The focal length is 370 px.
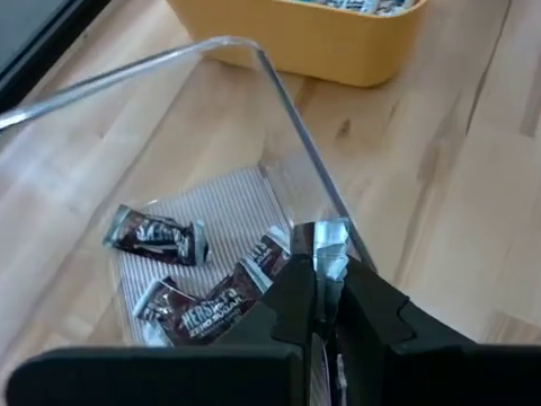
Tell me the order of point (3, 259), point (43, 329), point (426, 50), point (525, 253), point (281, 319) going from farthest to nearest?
point (426, 50), point (3, 259), point (43, 329), point (525, 253), point (281, 319)

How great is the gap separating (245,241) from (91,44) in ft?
0.838

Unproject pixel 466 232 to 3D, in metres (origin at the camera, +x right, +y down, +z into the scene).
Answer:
(0.126, 0.019, 0.229)

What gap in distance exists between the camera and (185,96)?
1.015ft

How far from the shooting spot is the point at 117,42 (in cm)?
34.8

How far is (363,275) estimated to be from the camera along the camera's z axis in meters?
0.087

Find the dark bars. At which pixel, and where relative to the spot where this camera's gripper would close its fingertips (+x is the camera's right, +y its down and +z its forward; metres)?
[186, 305], offset (-0.068, 0.044, 0.121)

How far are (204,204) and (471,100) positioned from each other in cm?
21.4

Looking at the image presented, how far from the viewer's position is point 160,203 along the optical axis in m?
0.270

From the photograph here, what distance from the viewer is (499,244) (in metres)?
0.223

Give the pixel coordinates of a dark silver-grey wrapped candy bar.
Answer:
[319, 250]

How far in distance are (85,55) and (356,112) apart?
0.258 m

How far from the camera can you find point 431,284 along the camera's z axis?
0.220m

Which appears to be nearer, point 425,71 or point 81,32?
point 425,71

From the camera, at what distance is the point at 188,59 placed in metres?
0.327

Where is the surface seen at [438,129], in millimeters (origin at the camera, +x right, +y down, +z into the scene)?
(124, -54, 262)

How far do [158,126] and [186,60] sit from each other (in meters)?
0.071

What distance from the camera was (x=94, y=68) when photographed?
1.113ft

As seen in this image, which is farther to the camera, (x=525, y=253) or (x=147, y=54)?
(x=147, y=54)
